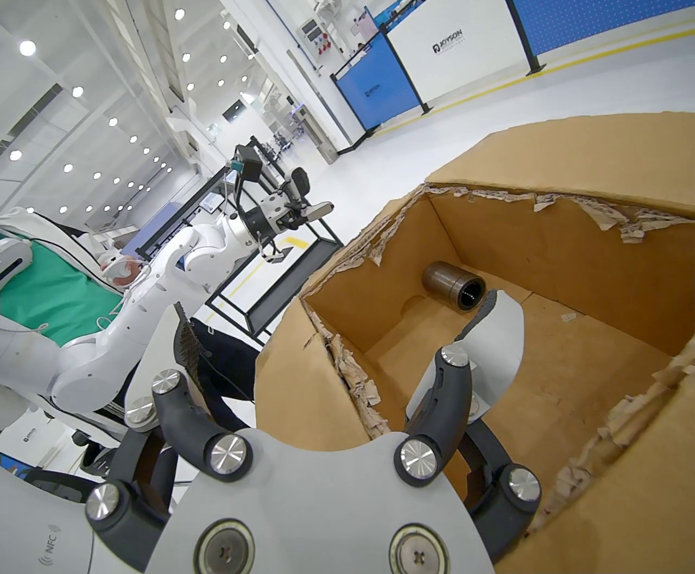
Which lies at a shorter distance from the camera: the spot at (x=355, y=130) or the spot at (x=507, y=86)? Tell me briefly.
The spot at (x=507, y=86) is closer to the camera.
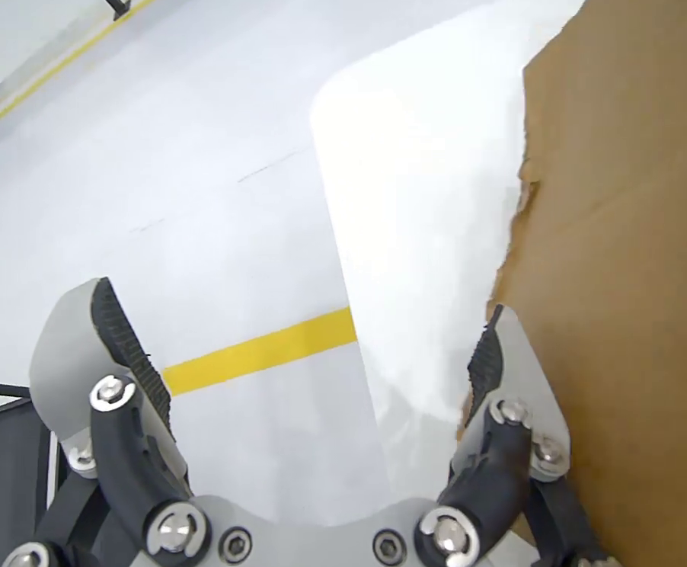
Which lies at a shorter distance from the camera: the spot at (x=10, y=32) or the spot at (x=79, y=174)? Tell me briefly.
The spot at (x=79, y=174) is closer to the camera.
